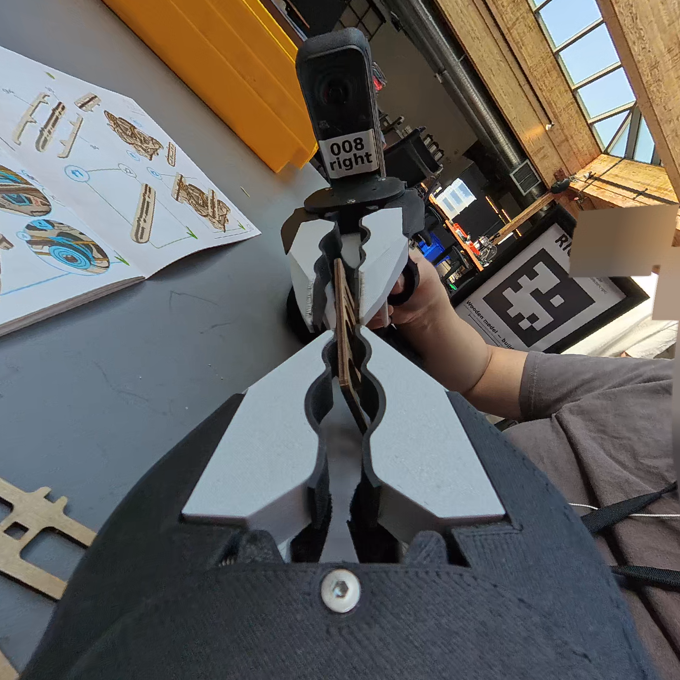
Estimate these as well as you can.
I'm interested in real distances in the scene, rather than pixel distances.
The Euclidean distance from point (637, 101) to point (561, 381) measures 467.9 cm.
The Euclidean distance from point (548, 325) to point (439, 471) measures 76.6 cm.
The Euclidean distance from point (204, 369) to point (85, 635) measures 13.4 cm.
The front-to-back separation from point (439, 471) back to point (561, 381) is 31.4 cm.
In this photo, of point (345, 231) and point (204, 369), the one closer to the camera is point (204, 369).
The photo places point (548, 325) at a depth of 70.2 cm.
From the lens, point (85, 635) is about 4.8 cm away.
